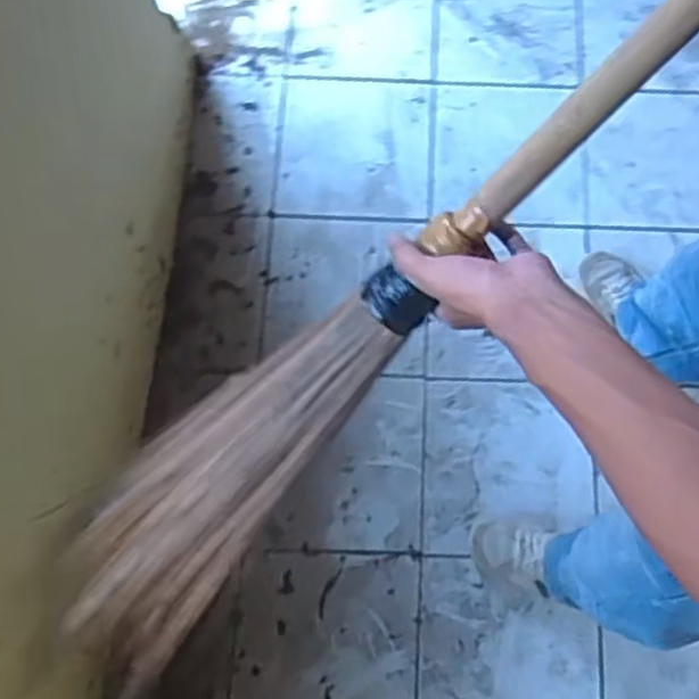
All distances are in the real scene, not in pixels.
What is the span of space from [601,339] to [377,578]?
102.2 cm

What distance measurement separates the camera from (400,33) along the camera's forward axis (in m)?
1.664

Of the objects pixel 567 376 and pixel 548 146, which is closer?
pixel 567 376

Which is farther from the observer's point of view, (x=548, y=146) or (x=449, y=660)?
(x=449, y=660)

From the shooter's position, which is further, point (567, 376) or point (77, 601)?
point (77, 601)

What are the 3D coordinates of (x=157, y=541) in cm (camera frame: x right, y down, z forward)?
(-16.5, 16.6, 78.6)

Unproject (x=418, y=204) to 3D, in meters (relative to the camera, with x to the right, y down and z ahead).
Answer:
(0.136, -0.282, 1.580)

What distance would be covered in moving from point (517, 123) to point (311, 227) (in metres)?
0.455

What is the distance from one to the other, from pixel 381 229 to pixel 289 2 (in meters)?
0.533

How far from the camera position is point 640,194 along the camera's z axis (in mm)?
1553

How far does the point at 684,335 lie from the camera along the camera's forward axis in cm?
105.6

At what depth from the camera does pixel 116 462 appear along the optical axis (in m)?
1.381

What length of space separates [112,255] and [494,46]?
86.9 cm

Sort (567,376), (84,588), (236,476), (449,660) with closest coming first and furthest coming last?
(567,376)
(236,476)
(84,588)
(449,660)

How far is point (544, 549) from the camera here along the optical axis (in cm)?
134.4

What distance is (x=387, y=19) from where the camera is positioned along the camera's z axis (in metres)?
1.678

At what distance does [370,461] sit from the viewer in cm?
148.0

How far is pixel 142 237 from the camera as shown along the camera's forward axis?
4.637 feet

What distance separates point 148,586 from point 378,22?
125.9 cm

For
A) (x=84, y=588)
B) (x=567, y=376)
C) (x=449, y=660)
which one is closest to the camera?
(x=567, y=376)

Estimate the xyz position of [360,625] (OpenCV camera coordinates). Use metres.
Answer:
(0.025, 0.447, 1.427)

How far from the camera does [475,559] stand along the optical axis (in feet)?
4.674

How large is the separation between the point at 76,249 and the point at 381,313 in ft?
2.477
